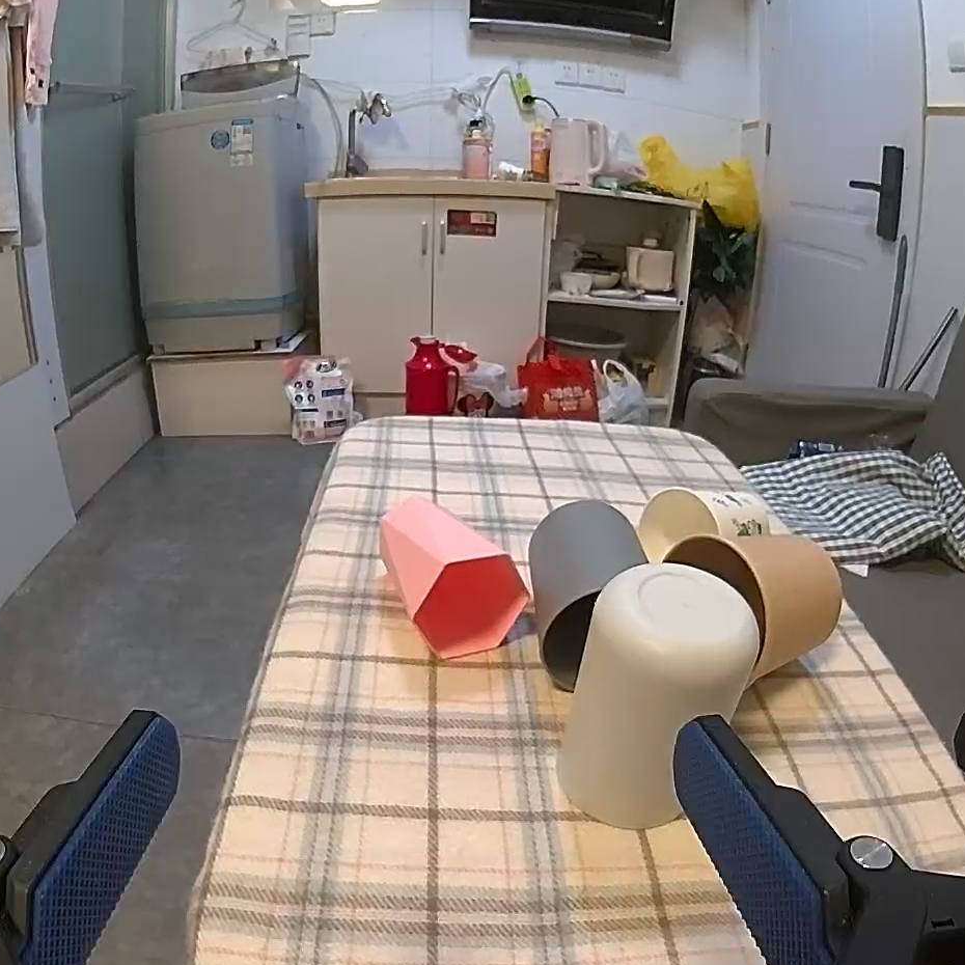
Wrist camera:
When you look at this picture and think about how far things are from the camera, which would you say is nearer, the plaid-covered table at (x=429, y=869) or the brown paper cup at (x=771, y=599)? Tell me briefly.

Should be the plaid-covered table.

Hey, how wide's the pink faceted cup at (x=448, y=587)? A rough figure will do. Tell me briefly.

The pink faceted cup at (x=448, y=587): about 2 in.

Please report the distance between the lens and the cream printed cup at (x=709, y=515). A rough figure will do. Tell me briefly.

It's 15 in away.

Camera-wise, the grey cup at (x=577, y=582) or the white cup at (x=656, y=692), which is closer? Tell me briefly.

Pretty sure it's the white cup.

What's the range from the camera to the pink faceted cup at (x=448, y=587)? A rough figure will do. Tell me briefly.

I'd say 13 in.

